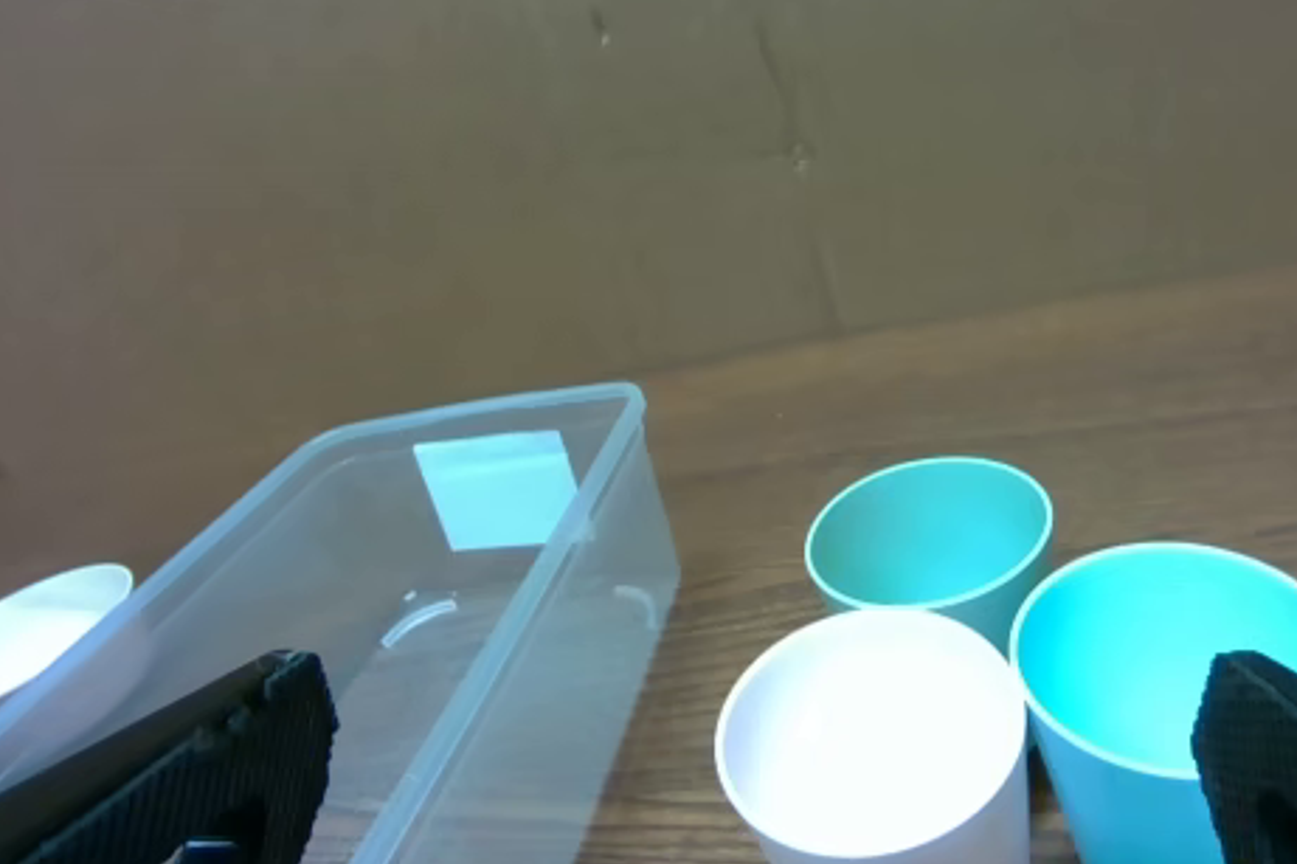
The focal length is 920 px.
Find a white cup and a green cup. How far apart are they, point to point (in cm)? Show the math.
White cup: at (876, 716), depth ≈ 23.6 cm
Green cup: at (932, 538), depth ≈ 32.7 cm
Gap in the image plane ≈ 4.4 cm
Depth gap = 32.7 - 23.6 = 9.1 cm
Straight-line distance = √(gap in the image plane² + depth gap²) = √(4.4² + 9.1²) = 10.1 cm
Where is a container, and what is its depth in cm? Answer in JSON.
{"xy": [443, 553], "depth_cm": 46.8}
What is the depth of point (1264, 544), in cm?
36.0
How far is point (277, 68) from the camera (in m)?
0.627
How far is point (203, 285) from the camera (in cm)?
71.9
